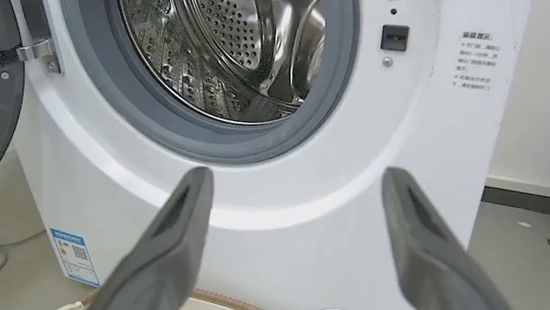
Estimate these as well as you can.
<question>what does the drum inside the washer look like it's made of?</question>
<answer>it looks like it's made of shiny metal.</answer>
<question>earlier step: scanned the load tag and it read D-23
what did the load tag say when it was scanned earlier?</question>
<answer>it said D-23</answer>
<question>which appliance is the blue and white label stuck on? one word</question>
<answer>washer</answer>
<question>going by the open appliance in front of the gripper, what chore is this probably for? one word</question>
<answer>laundry</answer>
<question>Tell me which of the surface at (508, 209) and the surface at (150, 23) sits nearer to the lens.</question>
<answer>surface at (150, 23)</answer>
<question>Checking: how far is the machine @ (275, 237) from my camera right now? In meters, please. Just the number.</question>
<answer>0.508</answer>
